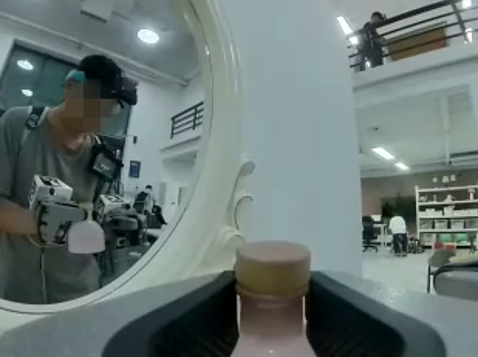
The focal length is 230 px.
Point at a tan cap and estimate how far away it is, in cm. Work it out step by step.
Location: (273, 269)
Opposite edges: (235, 269), (310, 269)
Size in the image = 310 - 235 = 75 px
Physical size ~ 3.4 cm
Depth = focal length * physical size / size in the image = 230 * 3.4 / 75 = 10.4 cm
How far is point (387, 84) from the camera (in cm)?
299.1
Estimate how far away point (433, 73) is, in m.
2.53
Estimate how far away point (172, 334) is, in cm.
6.4
